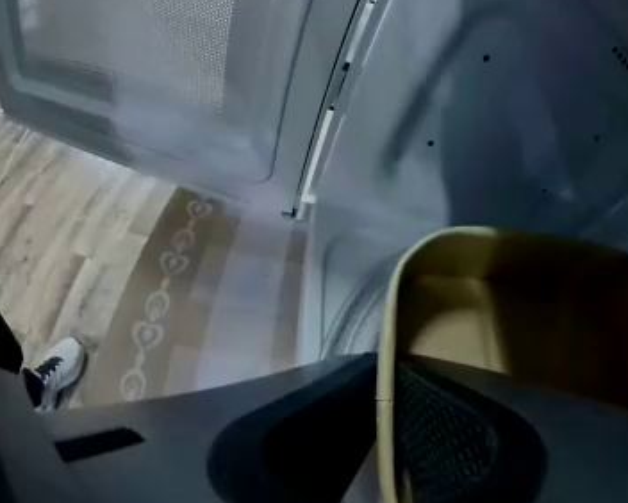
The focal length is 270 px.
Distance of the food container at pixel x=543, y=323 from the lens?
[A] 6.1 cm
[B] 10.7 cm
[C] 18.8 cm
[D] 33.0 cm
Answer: B
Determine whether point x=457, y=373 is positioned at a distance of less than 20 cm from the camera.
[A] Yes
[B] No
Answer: A
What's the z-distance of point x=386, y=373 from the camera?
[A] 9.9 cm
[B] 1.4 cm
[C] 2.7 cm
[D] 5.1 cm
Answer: A
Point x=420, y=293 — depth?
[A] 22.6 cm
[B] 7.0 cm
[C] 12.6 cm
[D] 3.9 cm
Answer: C
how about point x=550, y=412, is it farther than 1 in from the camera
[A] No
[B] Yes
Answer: B
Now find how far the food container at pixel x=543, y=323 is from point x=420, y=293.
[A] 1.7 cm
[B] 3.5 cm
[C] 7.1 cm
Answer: C
